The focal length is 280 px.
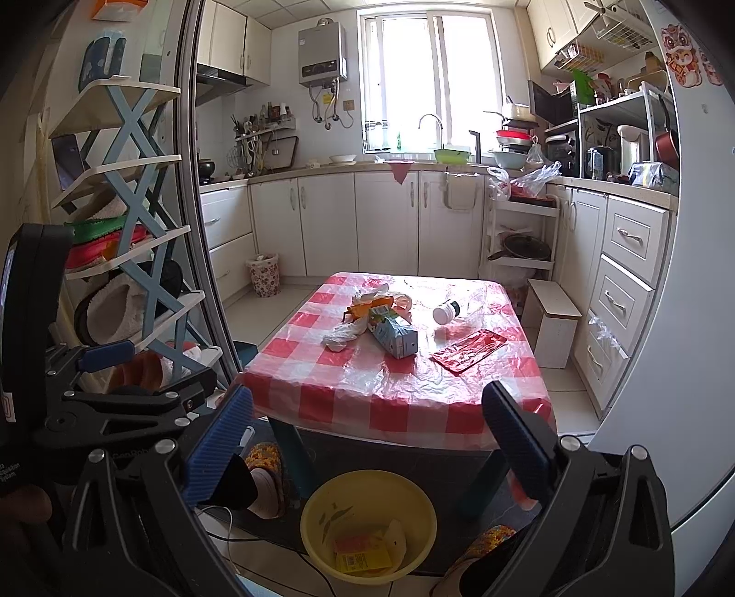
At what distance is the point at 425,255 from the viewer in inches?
64.37

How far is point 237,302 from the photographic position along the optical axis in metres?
1.750

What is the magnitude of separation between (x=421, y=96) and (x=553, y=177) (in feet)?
3.900

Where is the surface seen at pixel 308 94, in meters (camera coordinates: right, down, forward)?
(-0.474, -1.702, 1.752)

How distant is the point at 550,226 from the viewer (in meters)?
1.234

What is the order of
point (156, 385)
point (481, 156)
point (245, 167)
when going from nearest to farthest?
point (156, 385)
point (481, 156)
point (245, 167)

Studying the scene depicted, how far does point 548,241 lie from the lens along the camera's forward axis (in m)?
1.277

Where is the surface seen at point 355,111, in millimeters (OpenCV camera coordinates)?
(-92, -1490, 1782)

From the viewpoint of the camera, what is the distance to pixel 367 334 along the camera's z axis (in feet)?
1.817

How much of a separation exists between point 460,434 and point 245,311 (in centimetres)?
156.9

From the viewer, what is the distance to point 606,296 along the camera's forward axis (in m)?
0.722

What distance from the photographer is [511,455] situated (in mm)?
86

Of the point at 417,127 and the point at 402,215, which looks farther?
the point at 417,127

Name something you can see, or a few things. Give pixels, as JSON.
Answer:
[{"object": "window", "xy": [427, 78]}]

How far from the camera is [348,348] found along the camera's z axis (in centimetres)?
51.2

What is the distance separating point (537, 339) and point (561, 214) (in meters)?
0.655

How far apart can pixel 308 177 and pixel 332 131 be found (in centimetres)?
65.3

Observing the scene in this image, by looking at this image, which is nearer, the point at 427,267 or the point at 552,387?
the point at 552,387
